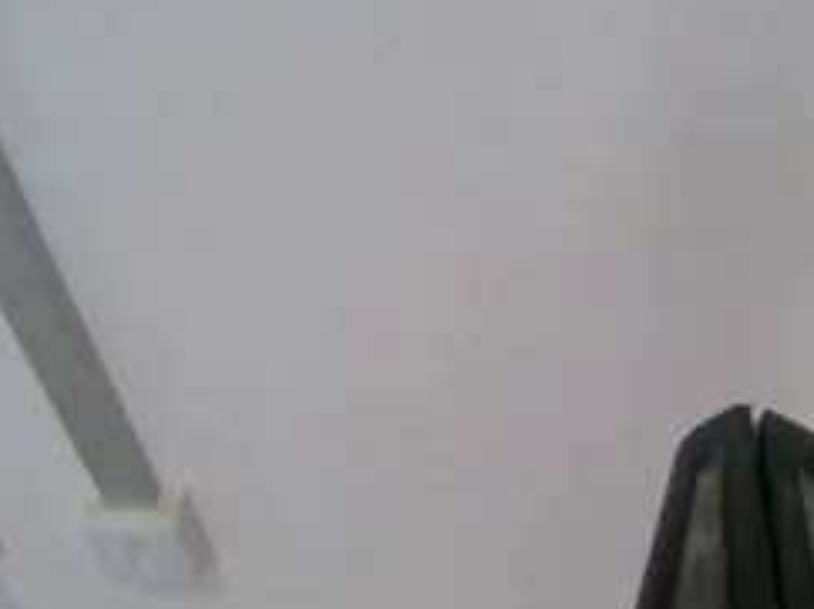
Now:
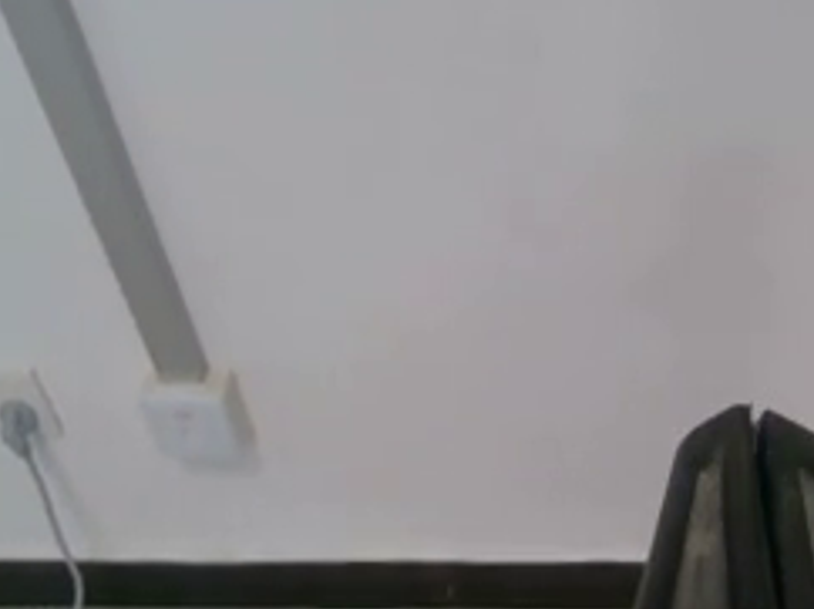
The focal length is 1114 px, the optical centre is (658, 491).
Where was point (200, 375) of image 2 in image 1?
[150, 499]
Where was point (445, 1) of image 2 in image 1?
[414, 107]
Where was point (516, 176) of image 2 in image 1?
[498, 293]
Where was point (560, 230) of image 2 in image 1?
[549, 349]
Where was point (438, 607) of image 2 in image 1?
out of view
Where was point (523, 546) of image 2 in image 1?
out of view
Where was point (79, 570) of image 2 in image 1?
out of view
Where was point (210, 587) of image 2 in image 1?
out of view
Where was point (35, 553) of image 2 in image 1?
out of view
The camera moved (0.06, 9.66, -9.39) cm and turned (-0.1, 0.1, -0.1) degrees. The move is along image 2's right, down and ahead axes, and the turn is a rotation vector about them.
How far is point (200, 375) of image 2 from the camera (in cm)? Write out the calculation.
In image 1: (150, 499)
Lens distortion: small
Without the rotation = (150, 499) rotated by (0.1, -0.1, 0.1) degrees = (148, 496)
Disparity in y = 496 - 375 = 121 px
Pixels from centre = 496 - 491 = 5 px
Depth = (focal length × move down - pixels from centre × move ahead) / disparity = (1114 × 9.66 - 5 × (-9.39)) / 121 = (10761.24 - (-46.95)) / 121 = 10808.19 / 121 = 89.3 cm
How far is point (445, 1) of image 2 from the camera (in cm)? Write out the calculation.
In image 1: (414, 107)
Lens distortion: small
Without the rotation = (414, 107) rotated by (0.1, -0.1, 0.1) degrees = (412, 104)
Disparity in y = 104 - 1 = 103 px
Pixels from centre = 104 - 491 = -387 px
Depth = (focal length × move down - pixels from centre × move ahead) / disparity = (1114 × 9.66 - (-387) × (-9.39)) / 103 = (10761.24 - 3633.93) / 103 = 7127.31 / 103 = 69.2 cm
